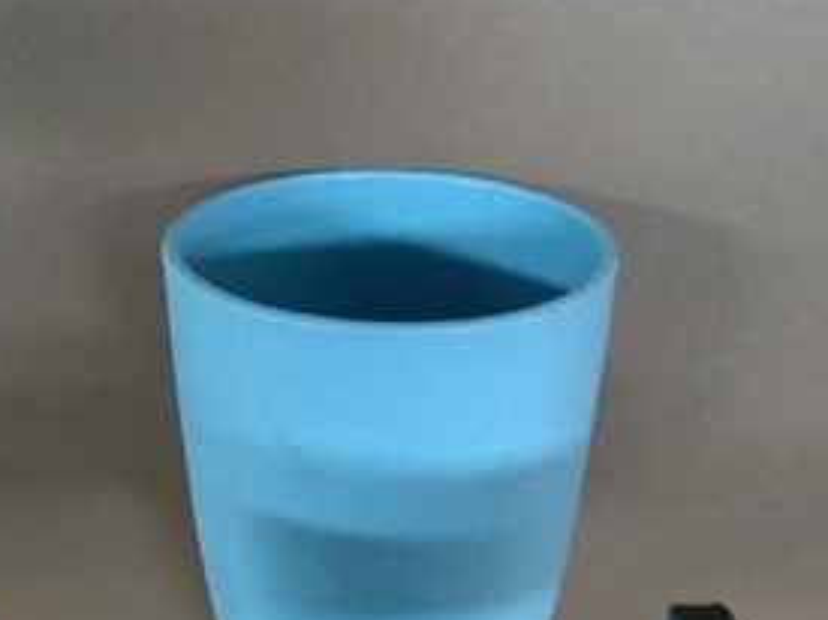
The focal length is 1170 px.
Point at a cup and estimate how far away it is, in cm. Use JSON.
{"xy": [386, 332], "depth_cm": 19.3}
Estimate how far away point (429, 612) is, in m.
0.21
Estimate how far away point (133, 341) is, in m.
0.24
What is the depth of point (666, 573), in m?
0.26
